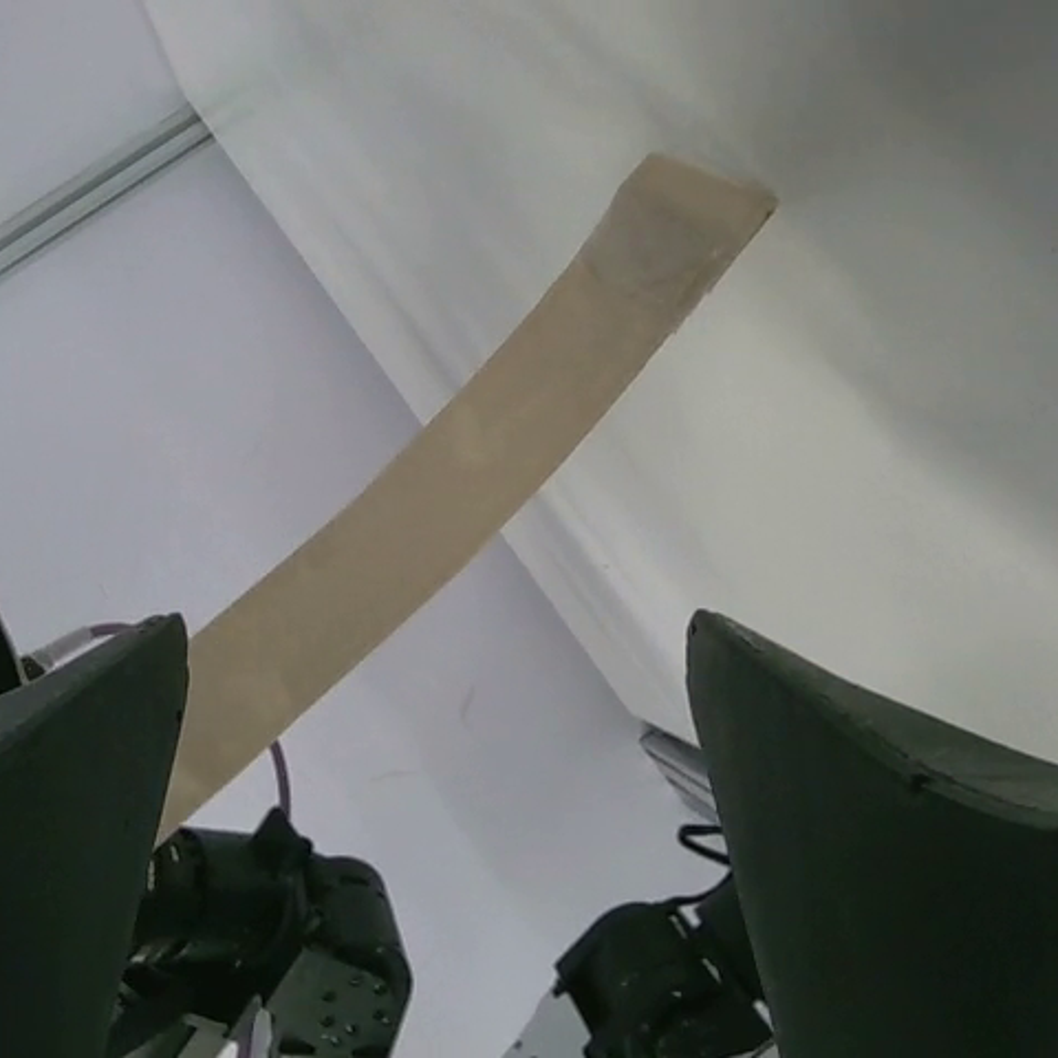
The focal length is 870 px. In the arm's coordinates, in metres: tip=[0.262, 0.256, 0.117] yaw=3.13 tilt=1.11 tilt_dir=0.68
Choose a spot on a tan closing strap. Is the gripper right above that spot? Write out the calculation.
Tan closing strap: pixel (677, 225)
Going straight down, the gripper lands at: (900, 326)
Error right in the picture ≈ -0.044 m
Error up in the picture ≈ -0.032 m (measured parallel to the ground, though from here the point appears above the landing spot)
Picture right, in the arm's axes = (cos(yaw), sin(yaw)) = (cos(3.13), sin(3.13)) = (-1.000, 0.012)
Picture up, in the arm's axes = (-sin(yaw), cos(yaw)) = (-0.012, -1.000)
Move = error right * picture right + error up * picture up = -0.044 * (-1.000, 0.012) + (-0.032) * (-0.012, -1.000) = (0.044, 0.031) m
Target = tip + move = (0.262, 0.256) + (0.044, 0.031) = (0.306, 0.287) m
Distance to move = sqrt(0.044^2 + 0.031^2) = 0.054 m
Lined up (within 0.02 m)? 0.054 >= 0.02, so no
